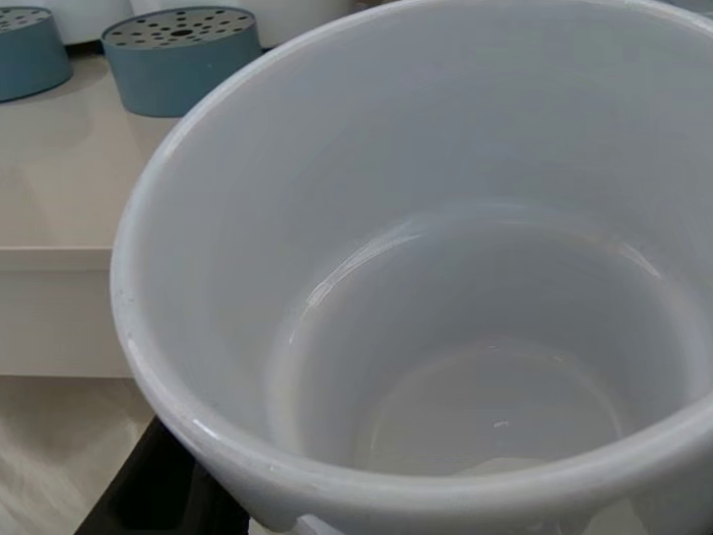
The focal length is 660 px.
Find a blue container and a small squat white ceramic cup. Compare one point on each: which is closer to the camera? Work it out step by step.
Blue container: pixel (174, 49), depth ≈ 47.2 cm
Small squat white ceramic cup: pixel (490, 228), depth ≈ 12.2 cm
Compare the depths: 12.2 < 47.2
Answer: small squat white ceramic cup
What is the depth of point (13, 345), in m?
0.415
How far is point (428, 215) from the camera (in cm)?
12.2
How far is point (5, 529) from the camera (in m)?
0.722
